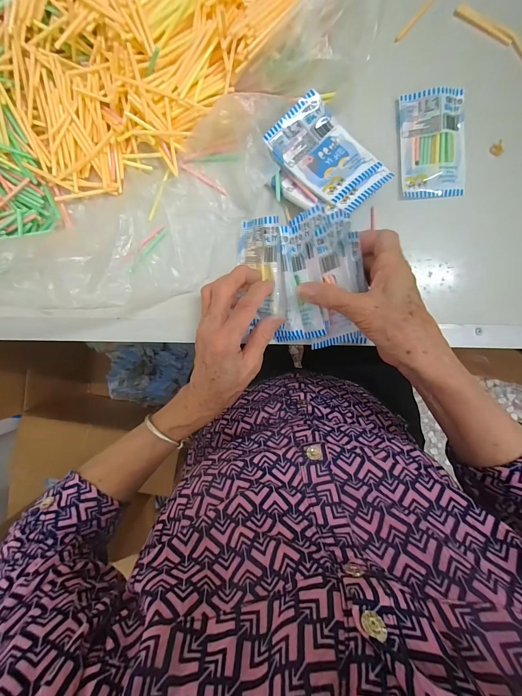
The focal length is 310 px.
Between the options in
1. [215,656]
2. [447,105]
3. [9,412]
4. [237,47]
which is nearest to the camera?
[215,656]

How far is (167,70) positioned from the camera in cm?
29.2

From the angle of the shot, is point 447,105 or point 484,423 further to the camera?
point 447,105

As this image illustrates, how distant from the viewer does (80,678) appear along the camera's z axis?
0.146 m

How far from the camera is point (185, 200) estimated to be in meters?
0.331

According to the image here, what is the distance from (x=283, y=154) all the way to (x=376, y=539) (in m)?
0.344

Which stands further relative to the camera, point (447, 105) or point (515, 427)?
point (447, 105)

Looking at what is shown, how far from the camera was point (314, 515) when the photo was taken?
0.225m

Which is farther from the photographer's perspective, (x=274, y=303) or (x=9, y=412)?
(x=9, y=412)

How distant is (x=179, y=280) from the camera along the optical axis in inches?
13.14

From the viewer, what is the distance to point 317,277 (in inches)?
11.09

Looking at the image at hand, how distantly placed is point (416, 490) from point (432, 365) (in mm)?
95

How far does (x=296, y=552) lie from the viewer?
188 millimetres

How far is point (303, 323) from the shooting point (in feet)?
0.984

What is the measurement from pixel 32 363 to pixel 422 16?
915mm

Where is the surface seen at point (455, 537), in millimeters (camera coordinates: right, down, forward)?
(129, 125, 205)

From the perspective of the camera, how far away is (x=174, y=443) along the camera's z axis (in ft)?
0.982

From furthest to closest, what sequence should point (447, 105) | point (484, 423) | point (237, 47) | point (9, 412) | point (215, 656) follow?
point (9, 412), point (447, 105), point (237, 47), point (484, 423), point (215, 656)

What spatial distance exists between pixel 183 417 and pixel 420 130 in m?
0.376

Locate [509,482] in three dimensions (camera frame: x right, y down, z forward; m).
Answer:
(0.204, 0.110, 0.254)

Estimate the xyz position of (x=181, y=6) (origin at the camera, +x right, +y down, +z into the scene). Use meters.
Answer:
(-0.071, -0.307, 0.278)

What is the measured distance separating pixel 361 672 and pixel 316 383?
281 millimetres

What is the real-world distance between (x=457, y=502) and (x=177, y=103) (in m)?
0.420
